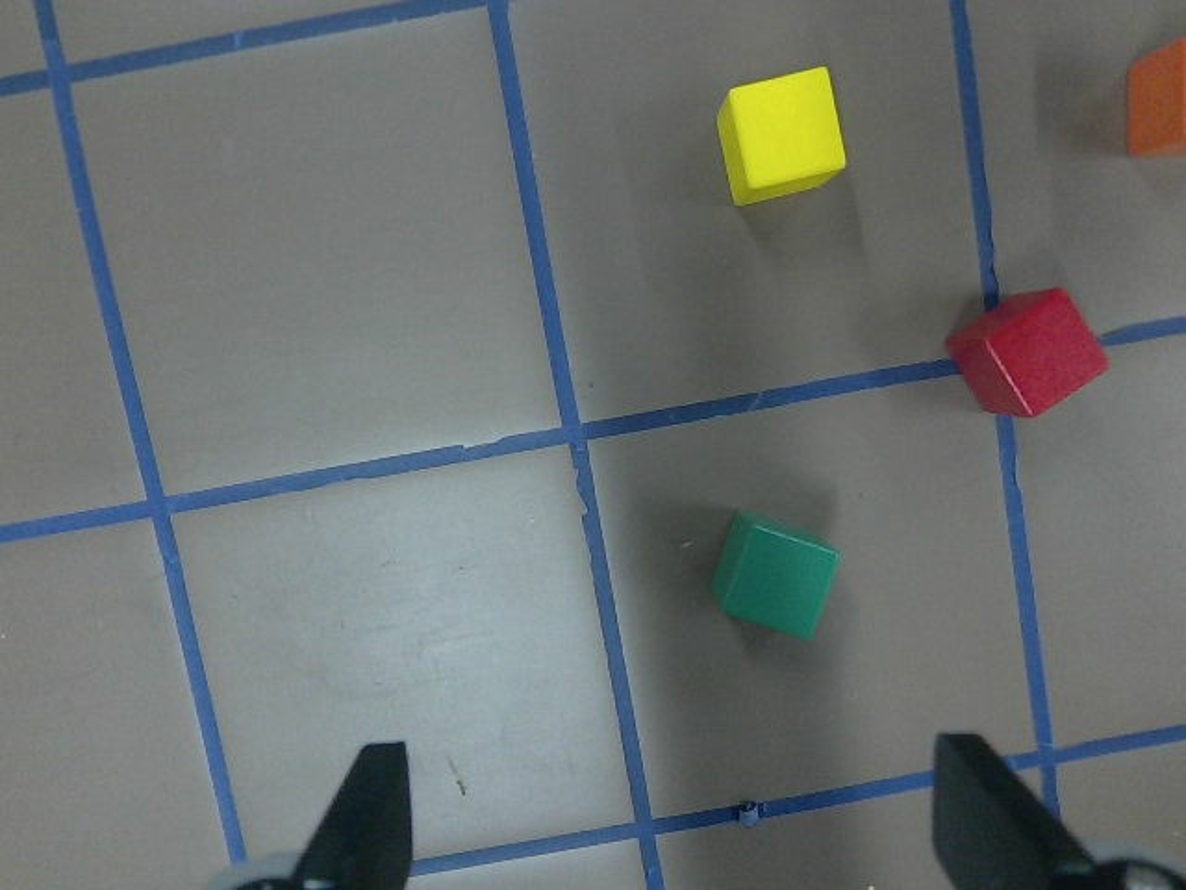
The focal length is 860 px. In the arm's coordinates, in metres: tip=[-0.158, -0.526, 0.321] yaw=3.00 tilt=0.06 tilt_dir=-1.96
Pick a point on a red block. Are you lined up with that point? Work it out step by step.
Red block: at (1031, 351)
Spot straight below the gripper: (616, 518)
Offset right in the image ≈ 0.207 m
Offset up in the image ≈ 0.087 m
Image right, in the arm's axes = (cos(yaw), sin(yaw)) = (cos(3.00), sin(3.00)) = (-0.990, 0.141)
Image up, in the arm's axes = (-sin(yaw), cos(yaw)) = (-0.141, -0.990)
Move = offset right × image right + offset up × image up = 0.207 × (-0.990, 0.141) + 0.087 × (-0.141, -0.990) = (-0.217, -0.057) m
Goal = tip + move = (-0.158, -0.526) + (-0.217, -0.057) = (-0.375, -0.583) m
Length of the move = √((-0.217)² + (-0.057)²) = 0.224 m
Lined up (within 0.02 m)? 0.224 ≥ 0.02, so no
